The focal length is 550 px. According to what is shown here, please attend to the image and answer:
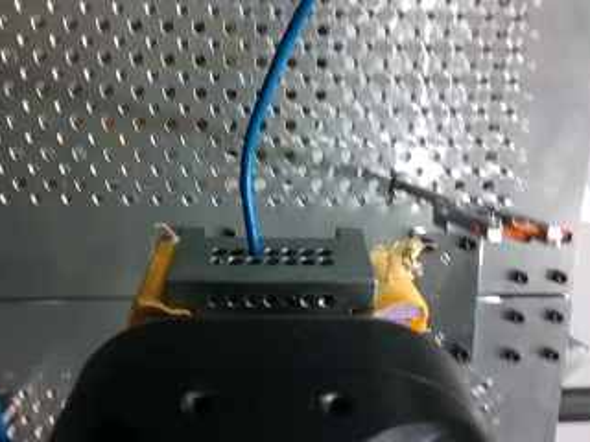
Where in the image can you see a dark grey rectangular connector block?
(268,269)

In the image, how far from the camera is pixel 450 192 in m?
0.413

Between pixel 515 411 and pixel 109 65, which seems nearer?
pixel 109 65

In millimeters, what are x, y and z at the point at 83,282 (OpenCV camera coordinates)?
(-147, 43, 381)

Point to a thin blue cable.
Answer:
(253, 146)

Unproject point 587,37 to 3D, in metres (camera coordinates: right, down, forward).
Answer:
(0.204, -0.128, 0.402)

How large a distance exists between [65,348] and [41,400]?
43 millimetres

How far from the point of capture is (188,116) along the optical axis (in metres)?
0.371

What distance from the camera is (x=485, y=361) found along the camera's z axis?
44.0cm

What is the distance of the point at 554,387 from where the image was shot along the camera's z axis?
0.449 meters

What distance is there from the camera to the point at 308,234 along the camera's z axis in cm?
41.1

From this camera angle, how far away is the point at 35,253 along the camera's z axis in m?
0.375

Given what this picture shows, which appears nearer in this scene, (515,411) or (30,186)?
(30,186)

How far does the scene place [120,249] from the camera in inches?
14.94

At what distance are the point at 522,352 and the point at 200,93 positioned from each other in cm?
31.4

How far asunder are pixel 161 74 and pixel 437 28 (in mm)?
191

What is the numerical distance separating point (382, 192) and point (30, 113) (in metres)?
0.247

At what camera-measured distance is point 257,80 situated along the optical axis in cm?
37.7
